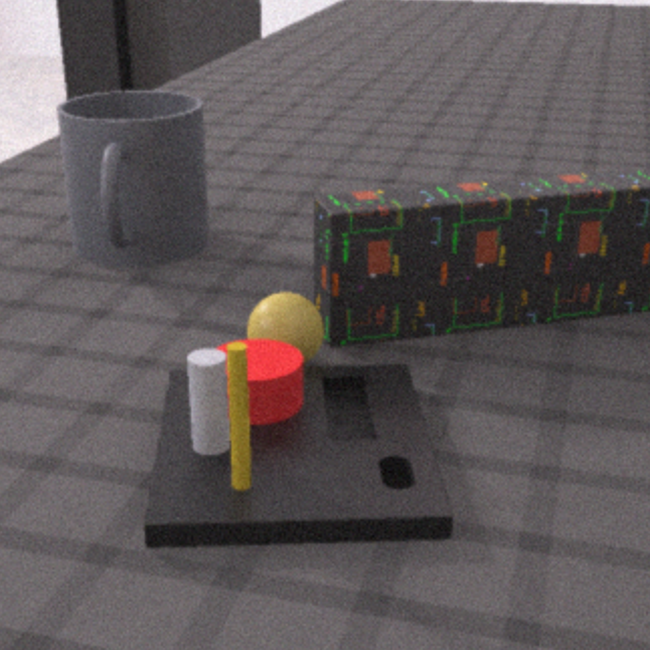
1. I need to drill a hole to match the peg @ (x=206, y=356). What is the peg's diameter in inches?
0.6
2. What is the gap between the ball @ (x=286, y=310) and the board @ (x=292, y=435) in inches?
0.2
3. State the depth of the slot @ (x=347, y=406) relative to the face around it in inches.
0.3
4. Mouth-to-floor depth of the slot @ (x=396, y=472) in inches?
0.4
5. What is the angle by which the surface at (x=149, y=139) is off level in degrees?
90
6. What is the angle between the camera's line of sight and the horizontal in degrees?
24
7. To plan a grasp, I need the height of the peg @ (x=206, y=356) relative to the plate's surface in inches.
1.6
